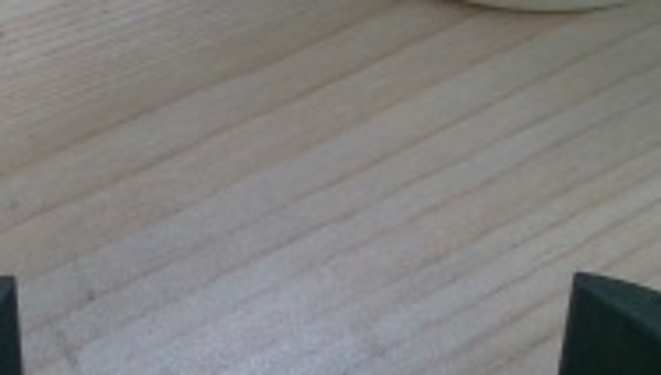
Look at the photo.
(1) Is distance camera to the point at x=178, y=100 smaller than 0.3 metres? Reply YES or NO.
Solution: YES
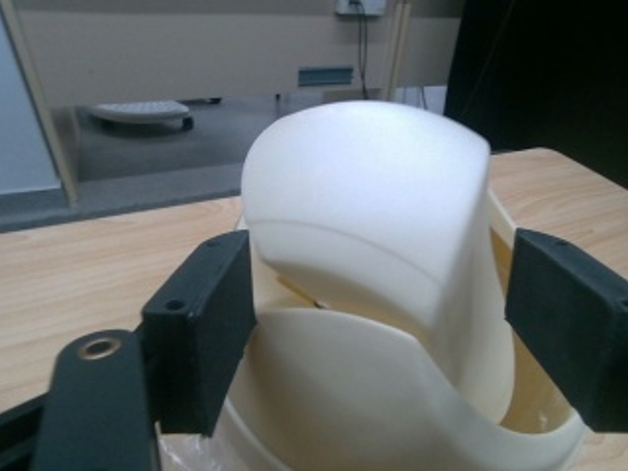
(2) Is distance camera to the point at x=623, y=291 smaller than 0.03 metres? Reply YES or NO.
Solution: NO
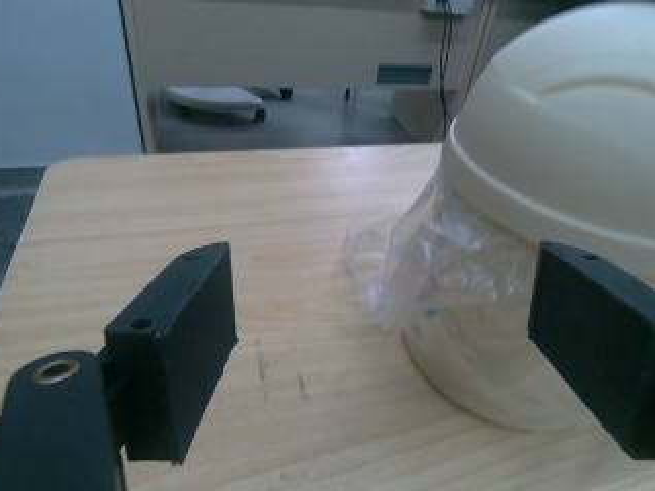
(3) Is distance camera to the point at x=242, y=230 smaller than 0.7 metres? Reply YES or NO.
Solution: YES
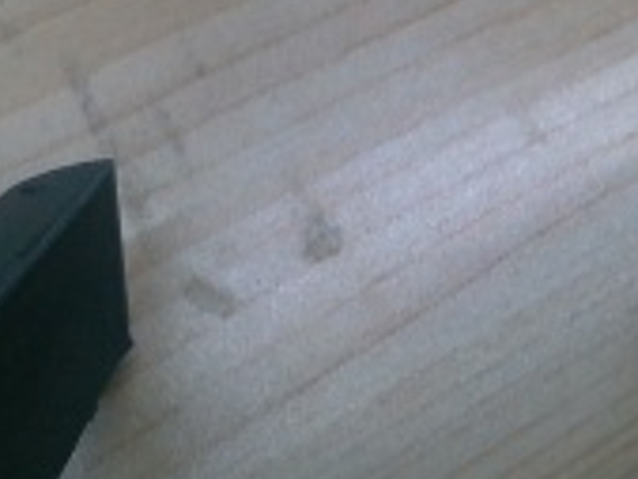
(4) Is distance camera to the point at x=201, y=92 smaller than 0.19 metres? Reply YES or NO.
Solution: YES
